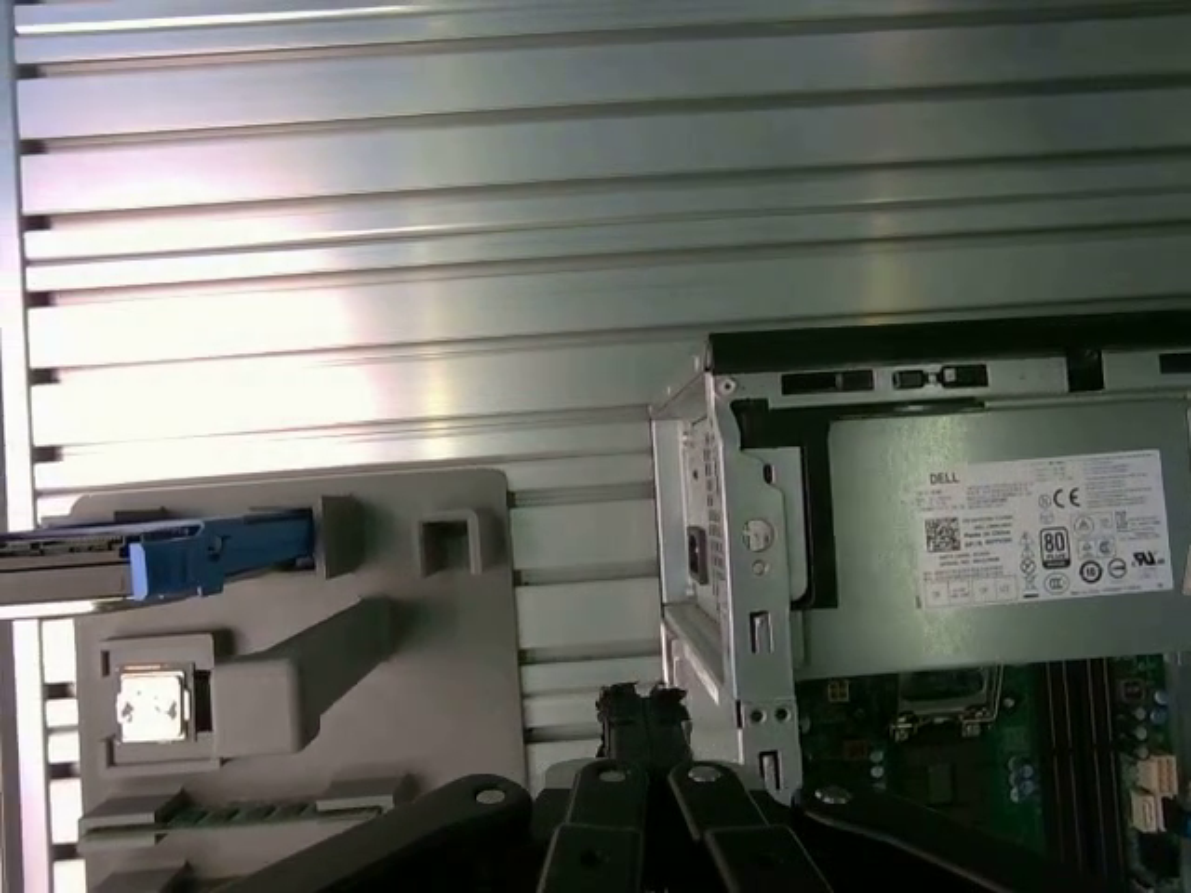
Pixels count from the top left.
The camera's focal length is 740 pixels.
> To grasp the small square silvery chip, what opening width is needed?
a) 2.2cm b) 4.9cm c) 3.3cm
c) 3.3cm
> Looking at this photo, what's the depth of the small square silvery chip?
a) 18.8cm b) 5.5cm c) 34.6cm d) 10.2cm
c) 34.6cm
